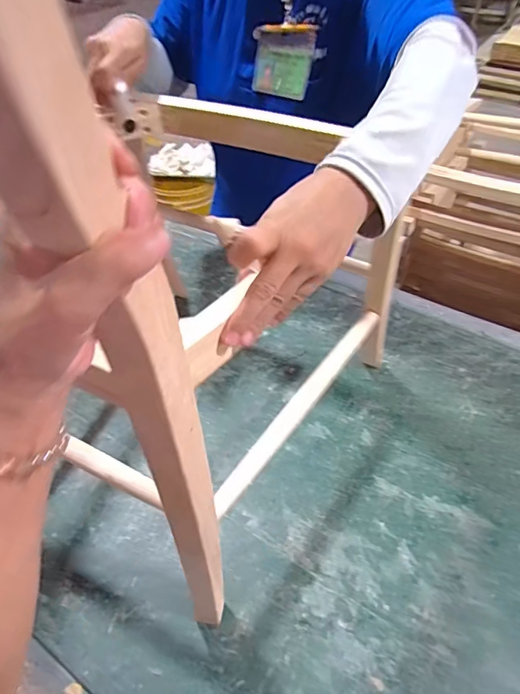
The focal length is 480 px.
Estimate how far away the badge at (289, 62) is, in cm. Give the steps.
Edges: (285, 22), (285, 99)
Real size ≈ 11.5 cm
Apparent size = 99 − 22 = 77 px
Depth = focal length × real size / apparent size = 480 × 11.5 / 77 = 71.7 cm
